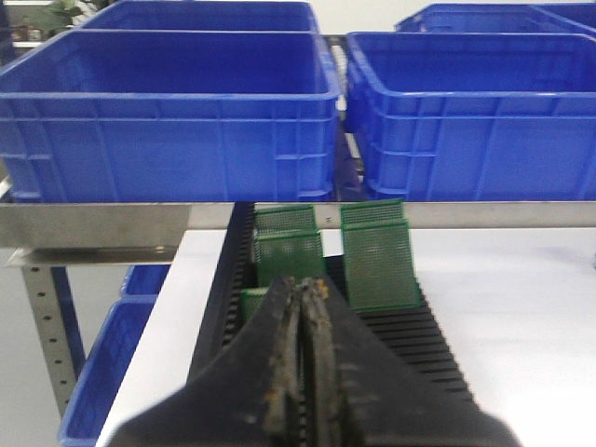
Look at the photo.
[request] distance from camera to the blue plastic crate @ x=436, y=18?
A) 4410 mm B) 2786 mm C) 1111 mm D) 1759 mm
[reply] D
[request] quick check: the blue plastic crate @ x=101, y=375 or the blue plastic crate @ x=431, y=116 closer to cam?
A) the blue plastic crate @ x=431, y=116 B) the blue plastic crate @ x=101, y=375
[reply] A
